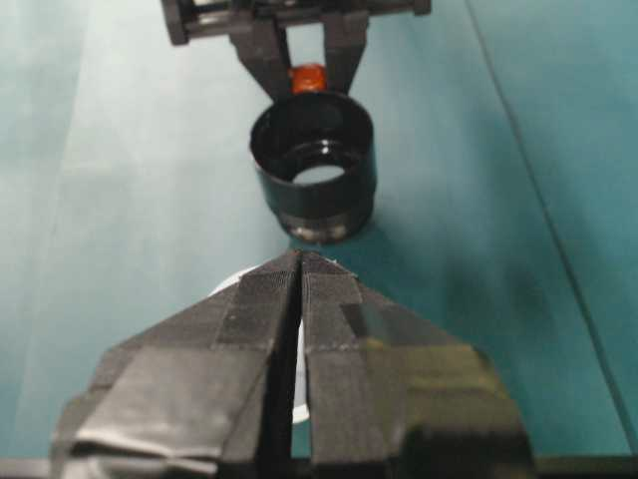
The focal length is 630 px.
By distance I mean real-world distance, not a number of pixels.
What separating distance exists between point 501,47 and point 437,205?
0.175m

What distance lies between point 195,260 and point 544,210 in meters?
0.235

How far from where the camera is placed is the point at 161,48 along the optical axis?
1.798 ft

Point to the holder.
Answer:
(314, 165)

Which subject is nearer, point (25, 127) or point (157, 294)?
point (157, 294)

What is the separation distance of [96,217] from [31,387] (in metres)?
0.131

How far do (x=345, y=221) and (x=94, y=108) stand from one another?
0.281 m

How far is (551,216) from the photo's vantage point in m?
0.411

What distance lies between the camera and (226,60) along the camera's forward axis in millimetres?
530

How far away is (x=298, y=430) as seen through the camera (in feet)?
1.106

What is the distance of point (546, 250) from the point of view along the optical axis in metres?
0.397

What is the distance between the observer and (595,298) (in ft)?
1.230

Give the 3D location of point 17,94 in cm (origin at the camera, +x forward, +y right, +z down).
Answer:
(53.1, -27.1, -15.0)

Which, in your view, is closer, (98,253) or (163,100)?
(98,253)

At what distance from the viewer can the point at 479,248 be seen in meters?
0.402

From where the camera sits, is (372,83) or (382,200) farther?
(372,83)

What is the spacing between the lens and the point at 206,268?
412 millimetres

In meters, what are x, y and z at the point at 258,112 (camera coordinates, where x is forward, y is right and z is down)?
(0.491, -0.058, -0.123)
